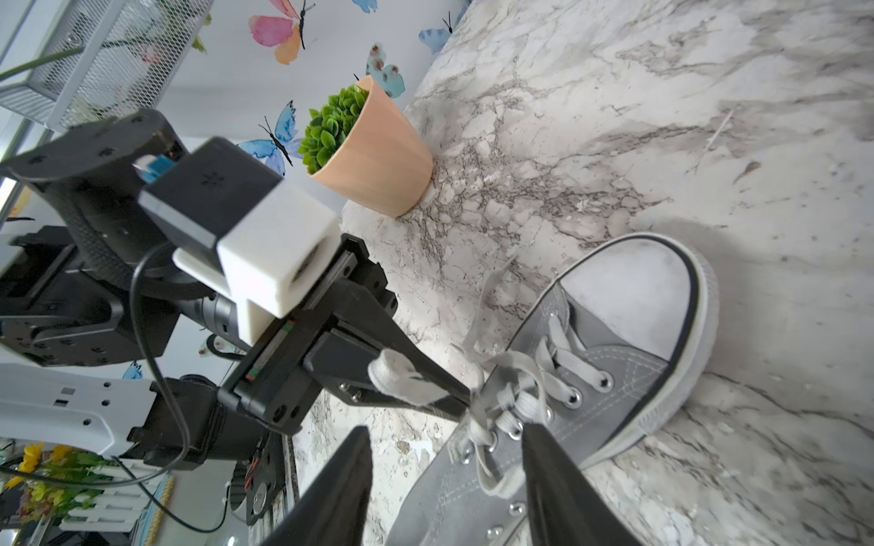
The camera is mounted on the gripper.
- If someone wrongly assumed the sneaker seen at x=599, y=366 and the green plant seen at x=329, y=128 were equally far from the camera, would they overestimate or underestimate how big the sneaker seen at x=599, y=366 is compared with the green plant seen at x=329, y=128?
- overestimate
- Explaining to a person looking back at the camera: is the green plant seen at x=329, y=128 on their right or left relative to the sneaker seen at x=599, y=366?
- right
- Sweeping your gaze up the frame from its lower edge, which would you notice first, the green plant seen at x=329, y=128 or the sneaker seen at x=599, y=366?
- the sneaker
- Which way, rightward or leftward in the camera's view, must the sneaker seen at x=599, y=366 be slid to knock into the green plant seen at x=329, y=128?
- leftward
